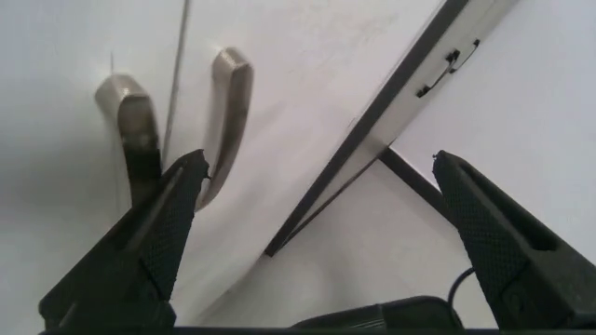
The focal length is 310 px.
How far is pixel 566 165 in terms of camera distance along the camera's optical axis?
1.003m

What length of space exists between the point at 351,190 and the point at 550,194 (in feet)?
2.274

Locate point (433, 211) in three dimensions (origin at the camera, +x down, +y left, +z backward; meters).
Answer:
(0.175, -0.596, -1.316)

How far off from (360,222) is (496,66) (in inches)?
27.31

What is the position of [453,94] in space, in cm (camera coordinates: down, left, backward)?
(-28.3, -58.2, -111.5)

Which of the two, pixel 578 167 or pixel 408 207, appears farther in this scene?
pixel 408 207

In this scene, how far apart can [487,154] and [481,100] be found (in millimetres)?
201

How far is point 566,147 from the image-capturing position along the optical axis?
38.74 inches

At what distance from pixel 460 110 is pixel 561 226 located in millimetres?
543

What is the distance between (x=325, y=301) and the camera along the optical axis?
2.733ft

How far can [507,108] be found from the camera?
1033 millimetres

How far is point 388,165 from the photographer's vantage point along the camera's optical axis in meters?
1.365

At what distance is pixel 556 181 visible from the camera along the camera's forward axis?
1036 mm

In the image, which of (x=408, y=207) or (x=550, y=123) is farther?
(x=408, y=207)

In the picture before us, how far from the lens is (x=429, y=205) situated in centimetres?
133.3

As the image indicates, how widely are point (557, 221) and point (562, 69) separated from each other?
0.533 m

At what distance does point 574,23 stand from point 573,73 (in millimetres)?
141

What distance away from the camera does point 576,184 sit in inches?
39.59

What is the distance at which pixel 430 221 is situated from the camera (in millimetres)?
1251

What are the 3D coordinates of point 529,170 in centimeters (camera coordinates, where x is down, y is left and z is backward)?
(-0.2, -82.8, -106.8)
